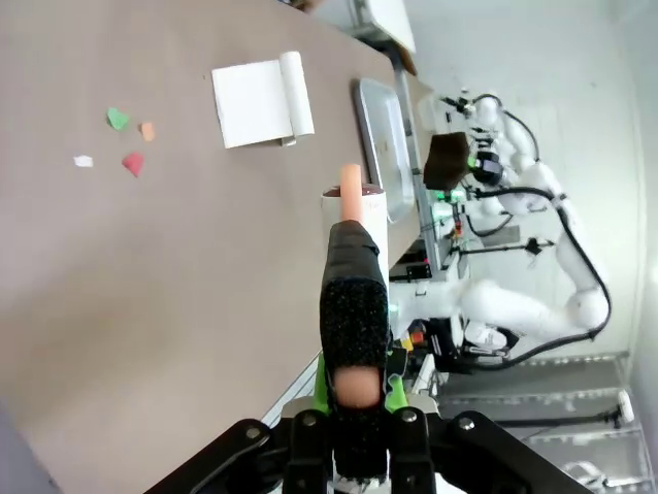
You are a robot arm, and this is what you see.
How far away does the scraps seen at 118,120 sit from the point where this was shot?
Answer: approx. 30.0 centimeters
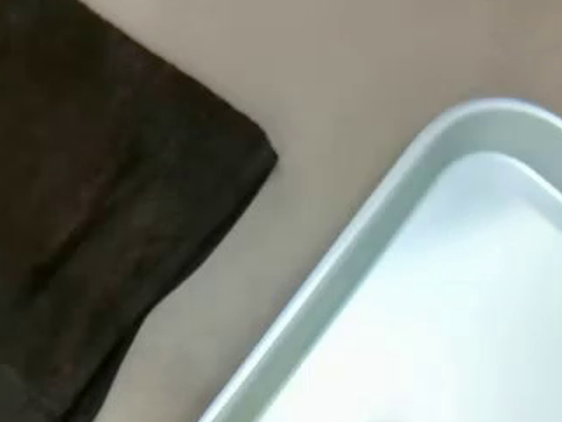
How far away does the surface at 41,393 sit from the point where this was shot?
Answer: approx. 22.7 centimeters
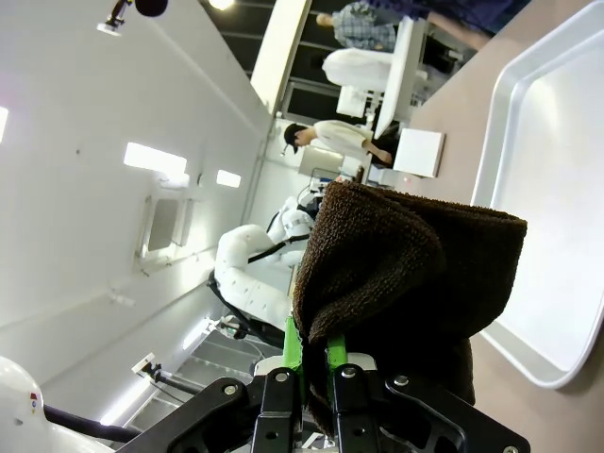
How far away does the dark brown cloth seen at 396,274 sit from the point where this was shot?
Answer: approx. 11.7 centimeters
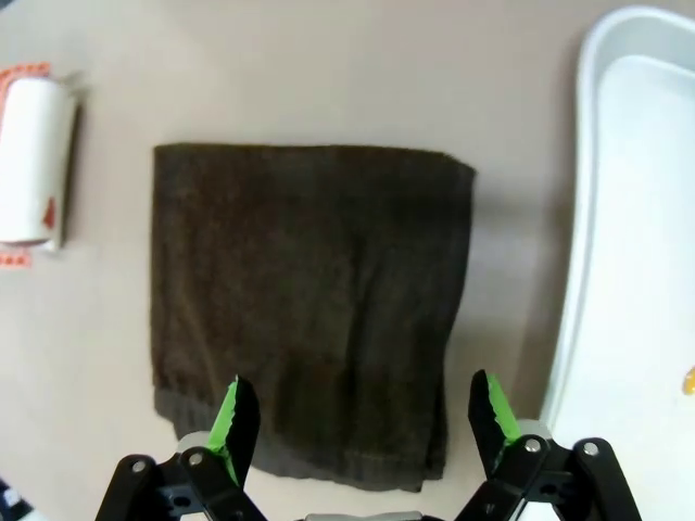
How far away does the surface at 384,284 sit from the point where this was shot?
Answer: approx. 17.1 centimeters
